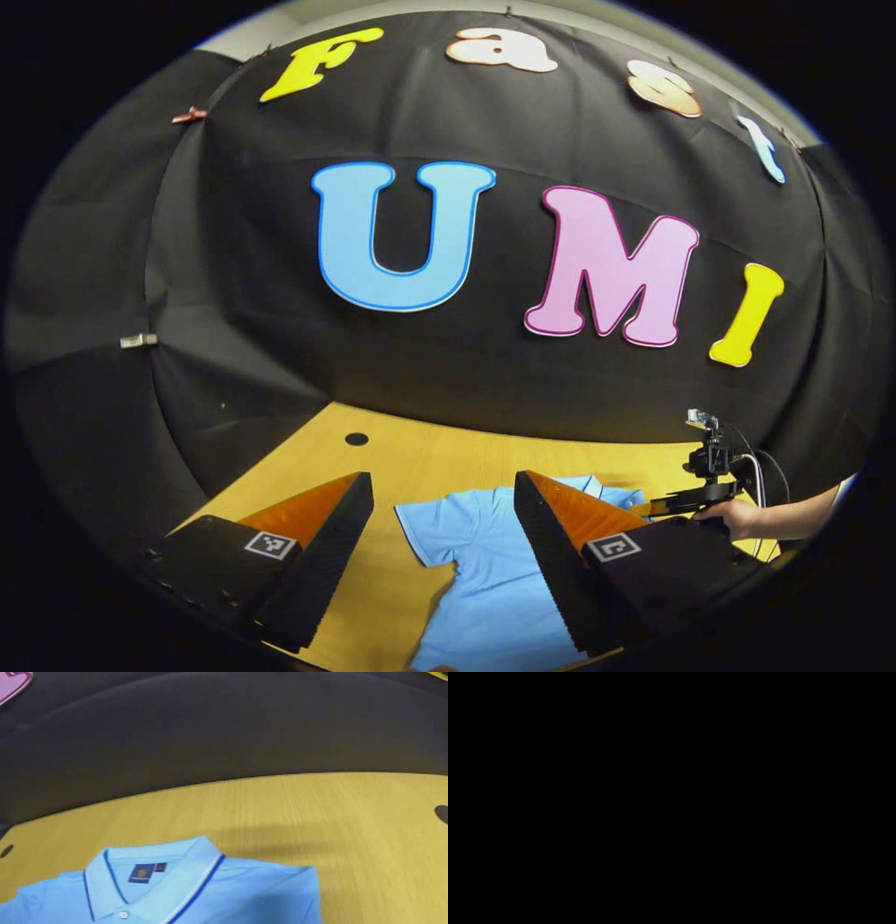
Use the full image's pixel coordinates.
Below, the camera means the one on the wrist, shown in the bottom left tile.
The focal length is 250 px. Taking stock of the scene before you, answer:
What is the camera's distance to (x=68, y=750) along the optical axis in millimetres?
338

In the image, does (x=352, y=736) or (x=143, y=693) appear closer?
(x=143, y=693)

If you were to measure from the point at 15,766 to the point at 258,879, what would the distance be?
0.467 meters

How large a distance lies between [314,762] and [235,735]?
0.500 ft

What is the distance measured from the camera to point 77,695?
26.2cm

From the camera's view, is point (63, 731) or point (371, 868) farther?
point (63, 731)

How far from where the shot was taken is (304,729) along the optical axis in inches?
13.87

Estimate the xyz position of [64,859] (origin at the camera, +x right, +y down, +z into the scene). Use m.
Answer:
(-0.272, 0.103, 0.327)

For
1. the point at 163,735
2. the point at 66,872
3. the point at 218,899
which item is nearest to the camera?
the point at 218,899

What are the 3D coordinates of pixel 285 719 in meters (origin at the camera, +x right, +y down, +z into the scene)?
(0.094, -0.139, 0.339)

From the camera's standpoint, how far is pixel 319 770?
0.423m

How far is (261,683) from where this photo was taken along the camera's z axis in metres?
0.289

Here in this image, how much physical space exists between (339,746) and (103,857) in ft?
1.372

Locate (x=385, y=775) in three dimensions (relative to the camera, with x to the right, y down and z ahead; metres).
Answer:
(0.322, -0.072, 0.403)

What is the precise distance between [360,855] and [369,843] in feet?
0.098

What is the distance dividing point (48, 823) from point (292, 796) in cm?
51.8

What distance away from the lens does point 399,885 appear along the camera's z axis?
0.644 feet

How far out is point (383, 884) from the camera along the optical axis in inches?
7.98

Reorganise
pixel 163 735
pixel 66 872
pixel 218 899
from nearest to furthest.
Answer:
pixel 218 899 < pixel 66 872 < pixel 163 735

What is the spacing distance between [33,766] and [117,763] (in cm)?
17.0

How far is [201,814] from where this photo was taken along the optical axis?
0.367 meters

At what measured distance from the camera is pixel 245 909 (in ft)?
0.625

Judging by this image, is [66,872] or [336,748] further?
[336,748]
